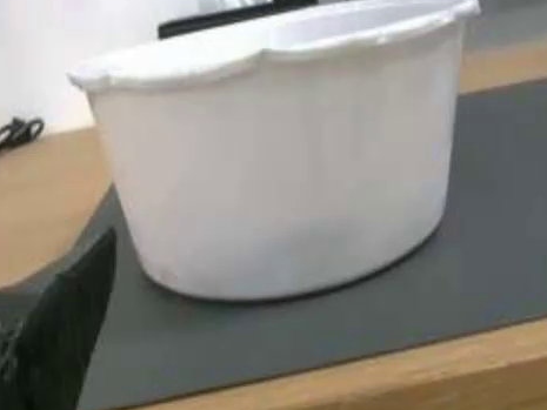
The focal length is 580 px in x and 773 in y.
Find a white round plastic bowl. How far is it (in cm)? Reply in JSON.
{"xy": [280, 142], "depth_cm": 27.3}
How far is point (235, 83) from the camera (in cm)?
26.0
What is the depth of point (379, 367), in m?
0.26
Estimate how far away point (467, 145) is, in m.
0.49
